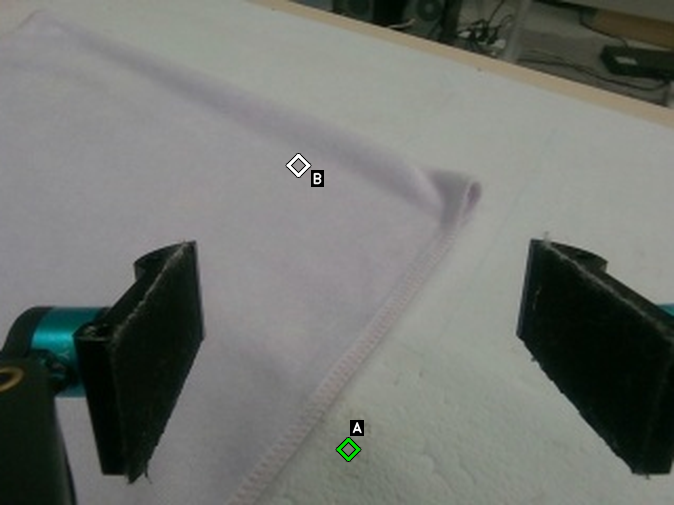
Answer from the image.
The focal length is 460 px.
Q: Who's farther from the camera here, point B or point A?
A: point B
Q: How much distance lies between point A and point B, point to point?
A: about 6.2 in
